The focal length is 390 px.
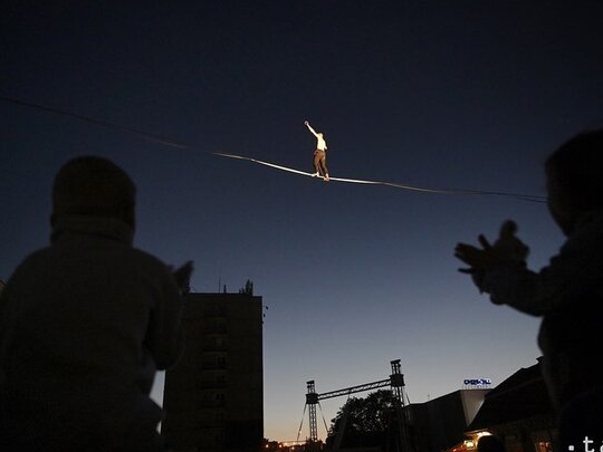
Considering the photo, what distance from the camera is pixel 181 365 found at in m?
39.6

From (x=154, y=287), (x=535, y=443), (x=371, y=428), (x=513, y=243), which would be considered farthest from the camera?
(x=371, y=428)

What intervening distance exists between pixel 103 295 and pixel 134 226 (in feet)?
0.94

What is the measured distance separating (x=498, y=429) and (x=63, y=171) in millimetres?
24036

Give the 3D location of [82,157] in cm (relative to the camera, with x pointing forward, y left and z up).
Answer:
(117, 64, 20)

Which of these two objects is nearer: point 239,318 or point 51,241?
point 51,241

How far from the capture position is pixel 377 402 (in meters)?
55.4

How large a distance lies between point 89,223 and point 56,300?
0.24 metres

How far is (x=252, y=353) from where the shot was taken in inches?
1609

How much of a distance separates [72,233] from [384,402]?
200 ft

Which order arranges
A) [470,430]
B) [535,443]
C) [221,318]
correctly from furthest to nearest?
[221,318] > [470,430] > [535,443]

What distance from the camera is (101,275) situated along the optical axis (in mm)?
948

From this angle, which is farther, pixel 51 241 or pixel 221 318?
pixel 221 318

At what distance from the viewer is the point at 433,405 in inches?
1405

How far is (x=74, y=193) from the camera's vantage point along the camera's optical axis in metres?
1.10

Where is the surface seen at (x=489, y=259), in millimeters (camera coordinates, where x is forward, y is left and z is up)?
(1178, -578, -103)

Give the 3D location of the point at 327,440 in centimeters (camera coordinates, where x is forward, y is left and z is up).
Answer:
(5937, -404, -3263)

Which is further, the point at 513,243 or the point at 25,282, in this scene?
the point at 513,243

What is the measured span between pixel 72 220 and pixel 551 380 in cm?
130

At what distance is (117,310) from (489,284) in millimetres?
971

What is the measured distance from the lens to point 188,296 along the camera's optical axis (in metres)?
43.4

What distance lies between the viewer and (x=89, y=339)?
854 mm

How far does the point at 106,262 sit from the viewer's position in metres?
0.98
